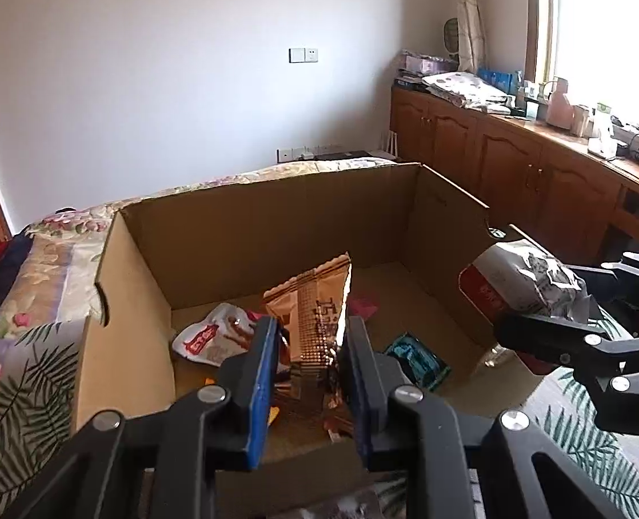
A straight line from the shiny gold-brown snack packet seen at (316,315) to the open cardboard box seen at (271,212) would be 8.4 inches long.
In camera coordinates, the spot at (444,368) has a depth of 10.9 inches.
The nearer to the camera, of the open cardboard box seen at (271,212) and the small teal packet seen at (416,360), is the small teal packet.
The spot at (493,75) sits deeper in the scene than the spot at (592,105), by 16.5 inches.
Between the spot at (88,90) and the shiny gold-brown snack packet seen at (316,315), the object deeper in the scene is the spot at (88,90).
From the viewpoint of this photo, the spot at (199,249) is 12.3 inches away.
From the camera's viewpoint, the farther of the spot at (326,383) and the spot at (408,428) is the spot at (326,383).
